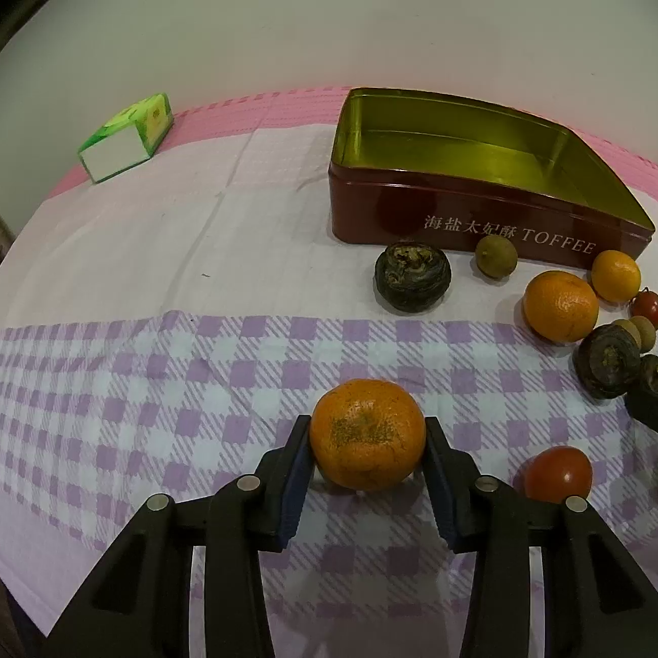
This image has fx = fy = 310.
From this photo, how wide is the mandarin?
[a] 3.9 centimetres [b] 1.9 centimetres
Answer: a
Tell me which of the mandarin and the toffee tin sits nearer to the lens.
[a] the mandarin [b] the toffee tin
Answer: a
